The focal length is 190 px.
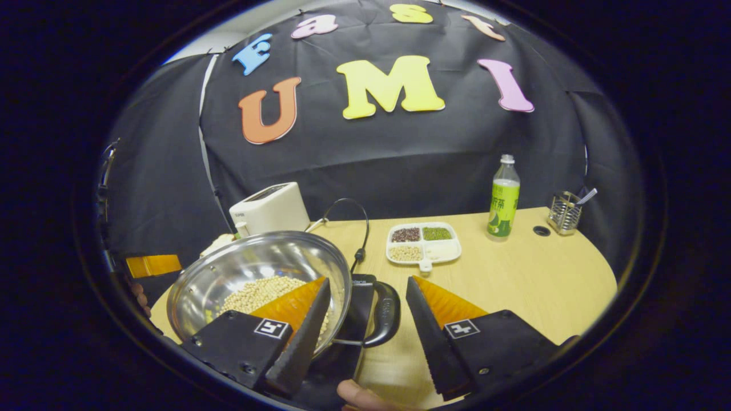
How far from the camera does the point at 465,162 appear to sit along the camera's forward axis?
1.806 feet

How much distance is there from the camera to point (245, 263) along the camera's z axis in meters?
0.251

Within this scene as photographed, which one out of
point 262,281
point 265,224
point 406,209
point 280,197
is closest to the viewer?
point 262,281

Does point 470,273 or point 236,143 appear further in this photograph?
point 236,143

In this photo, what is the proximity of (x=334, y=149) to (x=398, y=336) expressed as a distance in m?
0.619

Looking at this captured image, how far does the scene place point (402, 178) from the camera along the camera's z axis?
23.98 inches

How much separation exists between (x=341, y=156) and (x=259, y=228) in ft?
1.302

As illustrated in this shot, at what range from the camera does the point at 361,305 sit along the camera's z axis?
0.199 meters

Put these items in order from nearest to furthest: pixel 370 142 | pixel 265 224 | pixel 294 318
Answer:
pixel 294 318 → pixel 265 224 → pixel 370 142

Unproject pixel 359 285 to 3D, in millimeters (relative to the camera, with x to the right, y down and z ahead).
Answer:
(-11, 117, 237)

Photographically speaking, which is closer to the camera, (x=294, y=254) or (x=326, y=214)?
(x=294, y=254)

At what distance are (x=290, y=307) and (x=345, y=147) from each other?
59.6 cm

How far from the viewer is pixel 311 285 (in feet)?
0.427

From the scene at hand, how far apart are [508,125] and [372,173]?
56.8 centimetres

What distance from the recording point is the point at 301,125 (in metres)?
0.581

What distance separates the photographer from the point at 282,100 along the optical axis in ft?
1.733

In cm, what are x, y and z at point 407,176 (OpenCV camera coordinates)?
(13.6, -13.2, 60.3)

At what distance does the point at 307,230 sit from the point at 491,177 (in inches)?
25.91

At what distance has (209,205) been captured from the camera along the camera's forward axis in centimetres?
64.2

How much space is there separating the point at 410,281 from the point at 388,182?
518 millimetres

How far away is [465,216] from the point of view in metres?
0.486

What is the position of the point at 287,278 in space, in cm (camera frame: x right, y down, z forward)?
(-11.9, 11.6, 24.1)
